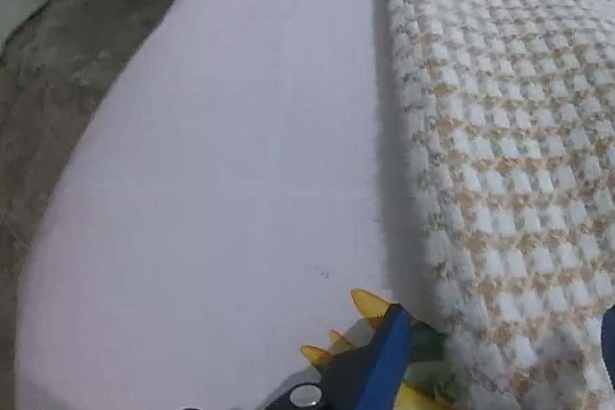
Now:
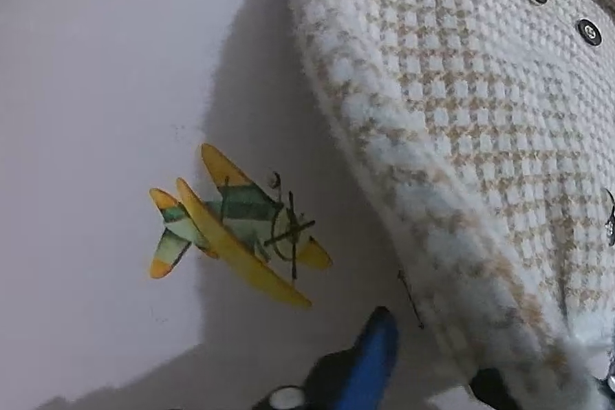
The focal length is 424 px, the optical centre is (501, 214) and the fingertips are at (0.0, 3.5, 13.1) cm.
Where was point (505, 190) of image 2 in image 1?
out of view
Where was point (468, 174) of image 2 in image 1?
out of view
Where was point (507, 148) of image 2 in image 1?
out of view
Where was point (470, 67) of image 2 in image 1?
out of view
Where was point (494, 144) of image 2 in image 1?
out of view
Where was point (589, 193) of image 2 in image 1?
out of view
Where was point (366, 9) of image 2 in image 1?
[504, 96]
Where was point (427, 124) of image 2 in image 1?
out of view
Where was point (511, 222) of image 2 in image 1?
out of view
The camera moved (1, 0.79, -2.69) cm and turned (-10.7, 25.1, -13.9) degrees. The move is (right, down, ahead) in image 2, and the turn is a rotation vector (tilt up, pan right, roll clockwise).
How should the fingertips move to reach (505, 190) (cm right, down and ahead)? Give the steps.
Same point in image 1: out of view, so can't triangulate
Depth ≈ 20.2 cm
Right of the camera = (x − centre x) × depth ÷ focal length = (505 − 501) × 20.2 ÷ 424 = 0.2 cm
Down from the camera = (y − centre y) × depth ÷ focal length = (190 − 214) × 20.2 ÷ 424 = -1.1 cm
Offset = (right, down, depth) − fingertips = (0.2, -1.1, 20.2) − (0.0, 3.5, 13.1) = (0.2, -4.6, 7.1) cm
Between the fingers? no
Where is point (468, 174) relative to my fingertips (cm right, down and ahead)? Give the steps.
Same point in image 1: out of view, so can't triangulate
Depth ≈ 19.2 cm
Right of the camera = (x − centre x) × depth ÷ focal length = (468 − 501) × 19.2 ÷ 424 = -1.5 cm
Down from the camera = (y − centre y) × depth ÷ focal length = (174 − 214) × 19.2 ÷ 424 = -1.8 cm
Offset = (right, down, depth) − fingertips = (-1.5, -1.8, 19.2) − (0.0, 3.5, 13.1) = (-1.5, -5.3, 6.1) cm
Between the fingers? no
